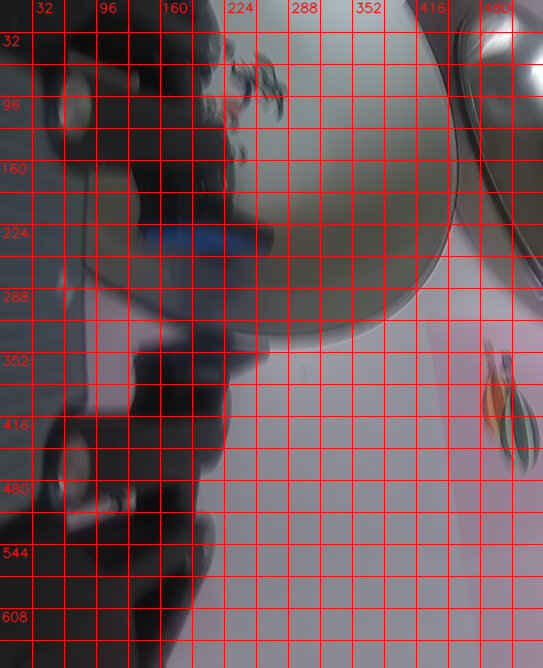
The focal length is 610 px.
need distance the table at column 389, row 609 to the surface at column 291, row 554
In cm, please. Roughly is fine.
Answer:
4
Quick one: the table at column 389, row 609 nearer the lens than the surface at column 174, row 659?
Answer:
no
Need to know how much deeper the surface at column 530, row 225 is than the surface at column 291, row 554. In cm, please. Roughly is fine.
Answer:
12
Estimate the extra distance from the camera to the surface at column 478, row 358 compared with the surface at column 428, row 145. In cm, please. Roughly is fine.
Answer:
6
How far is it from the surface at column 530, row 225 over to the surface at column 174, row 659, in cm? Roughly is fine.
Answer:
26
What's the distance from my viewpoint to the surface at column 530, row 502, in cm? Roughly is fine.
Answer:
25
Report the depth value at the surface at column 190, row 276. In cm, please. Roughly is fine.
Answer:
14
